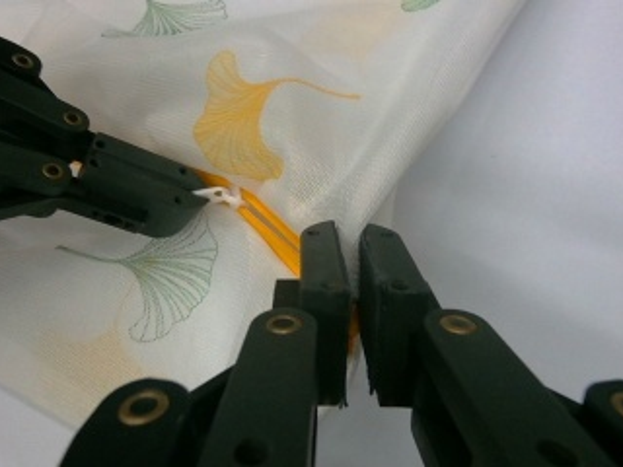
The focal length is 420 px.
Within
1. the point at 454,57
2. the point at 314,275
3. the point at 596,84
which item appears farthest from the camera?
the point at 596,84

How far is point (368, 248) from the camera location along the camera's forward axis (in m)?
0.092

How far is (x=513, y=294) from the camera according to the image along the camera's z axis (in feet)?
0.468

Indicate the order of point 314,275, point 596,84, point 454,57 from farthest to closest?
point 596,84 > point 454,57 > point 314,275

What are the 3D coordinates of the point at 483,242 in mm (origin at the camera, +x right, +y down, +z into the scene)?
(61, 3, 149)

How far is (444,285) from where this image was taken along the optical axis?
0.147 meters

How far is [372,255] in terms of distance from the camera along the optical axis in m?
0.088

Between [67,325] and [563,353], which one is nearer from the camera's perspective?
[563,353]

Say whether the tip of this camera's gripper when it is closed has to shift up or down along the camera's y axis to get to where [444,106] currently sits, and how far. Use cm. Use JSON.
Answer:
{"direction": "up", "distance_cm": 4.6}

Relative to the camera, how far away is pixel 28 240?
0.178m

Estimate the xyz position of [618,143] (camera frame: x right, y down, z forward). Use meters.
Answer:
(0.110, -0.033, 0.151)

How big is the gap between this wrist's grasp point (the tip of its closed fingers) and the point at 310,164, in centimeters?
3.4

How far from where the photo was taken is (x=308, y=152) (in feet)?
0.434

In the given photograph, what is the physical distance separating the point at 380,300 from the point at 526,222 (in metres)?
0.098

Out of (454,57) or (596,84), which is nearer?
(454,57)

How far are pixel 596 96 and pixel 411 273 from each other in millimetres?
131

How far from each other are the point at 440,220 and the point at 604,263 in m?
0.055

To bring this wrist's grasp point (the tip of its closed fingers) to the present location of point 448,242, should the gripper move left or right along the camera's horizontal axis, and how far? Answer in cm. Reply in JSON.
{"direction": "right", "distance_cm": 4.0}

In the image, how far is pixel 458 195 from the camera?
0.156m

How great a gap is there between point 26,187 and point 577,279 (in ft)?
0.560

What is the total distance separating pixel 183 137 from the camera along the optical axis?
15.4 cm

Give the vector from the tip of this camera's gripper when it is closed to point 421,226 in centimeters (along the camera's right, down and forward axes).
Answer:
(3.2, -0.9, 4.2)

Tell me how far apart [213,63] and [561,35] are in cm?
13.9

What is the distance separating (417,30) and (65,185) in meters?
0.130

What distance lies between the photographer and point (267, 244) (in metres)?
0.141

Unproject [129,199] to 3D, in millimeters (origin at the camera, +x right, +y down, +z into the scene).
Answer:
(-53, -10, 122)
